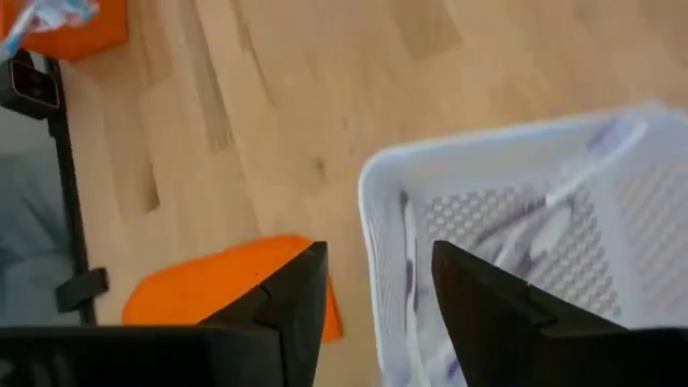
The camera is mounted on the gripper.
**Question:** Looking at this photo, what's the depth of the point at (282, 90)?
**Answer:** 13.3 in.

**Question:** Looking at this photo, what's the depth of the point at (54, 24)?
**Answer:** 12.3 in.

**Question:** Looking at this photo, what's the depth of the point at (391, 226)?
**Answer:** 10.1 in.

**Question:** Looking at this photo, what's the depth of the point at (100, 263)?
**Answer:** 13.7 in.

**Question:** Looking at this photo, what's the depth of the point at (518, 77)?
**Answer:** 11.5 in.

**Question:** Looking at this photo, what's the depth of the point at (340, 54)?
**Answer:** 13.0 in.

